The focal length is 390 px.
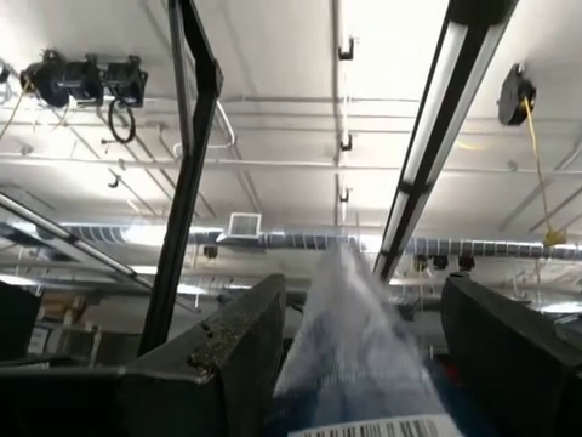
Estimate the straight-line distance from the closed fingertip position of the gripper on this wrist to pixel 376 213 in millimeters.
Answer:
3827

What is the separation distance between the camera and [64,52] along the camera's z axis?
2.435 metres

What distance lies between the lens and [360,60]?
91.55 inches

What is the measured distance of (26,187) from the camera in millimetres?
3835

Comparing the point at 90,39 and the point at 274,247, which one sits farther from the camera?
the point at 274,247

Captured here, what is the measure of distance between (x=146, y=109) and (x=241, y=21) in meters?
1.039

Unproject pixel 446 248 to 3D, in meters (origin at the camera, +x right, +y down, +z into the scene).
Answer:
(1.574, 0.300, 3.832)

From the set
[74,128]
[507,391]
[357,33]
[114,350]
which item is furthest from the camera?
[114,350]

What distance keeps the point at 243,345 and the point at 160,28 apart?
248.2 centimetres

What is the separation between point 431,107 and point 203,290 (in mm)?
4012

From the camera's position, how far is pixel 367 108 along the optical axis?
2.697 metres

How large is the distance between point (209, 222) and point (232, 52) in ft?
6.472

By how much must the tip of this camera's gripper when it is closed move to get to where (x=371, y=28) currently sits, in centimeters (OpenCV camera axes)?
(42.3, -105.7, 200.2)

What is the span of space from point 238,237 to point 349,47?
2.209 metres

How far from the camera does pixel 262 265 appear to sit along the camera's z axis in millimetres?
4833

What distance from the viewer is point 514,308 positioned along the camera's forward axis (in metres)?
0.077

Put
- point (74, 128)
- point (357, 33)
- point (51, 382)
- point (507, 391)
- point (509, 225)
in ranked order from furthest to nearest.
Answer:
point (509, 225)
point (74, 128)
point (357, 33)
point (507, 391)
point (51, 382)

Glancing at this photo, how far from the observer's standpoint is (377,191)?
3539 millimetres

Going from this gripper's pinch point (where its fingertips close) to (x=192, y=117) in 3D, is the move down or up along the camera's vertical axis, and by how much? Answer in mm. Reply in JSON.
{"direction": "up", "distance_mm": 239}

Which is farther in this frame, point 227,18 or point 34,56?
point 34,56

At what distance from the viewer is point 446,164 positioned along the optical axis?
3.092 m

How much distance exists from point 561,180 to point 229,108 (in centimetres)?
278.9

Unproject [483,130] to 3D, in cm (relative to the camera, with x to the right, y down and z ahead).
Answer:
(139.2, -63.7, 272.7)

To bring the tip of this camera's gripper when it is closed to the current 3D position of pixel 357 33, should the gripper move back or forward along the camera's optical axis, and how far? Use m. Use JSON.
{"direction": "forward", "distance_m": 2.050}

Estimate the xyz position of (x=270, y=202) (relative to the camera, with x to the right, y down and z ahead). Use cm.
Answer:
(-18.9, -16.0, 388.6)

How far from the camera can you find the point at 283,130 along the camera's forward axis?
3048 mm

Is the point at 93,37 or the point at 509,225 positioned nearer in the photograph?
the point at 93,37
